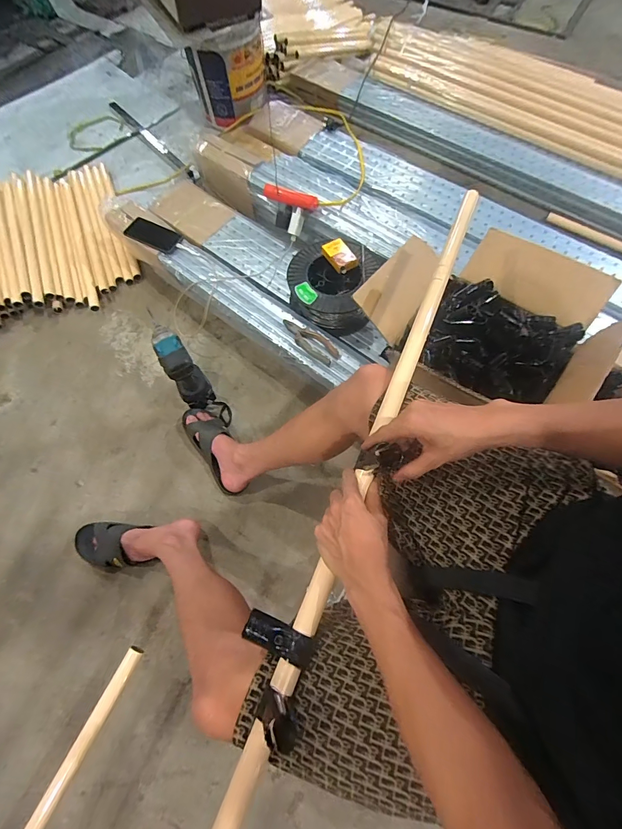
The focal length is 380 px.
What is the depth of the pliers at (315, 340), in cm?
91.7
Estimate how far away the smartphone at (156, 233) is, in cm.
106.9
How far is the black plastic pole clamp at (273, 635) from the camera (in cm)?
43.6
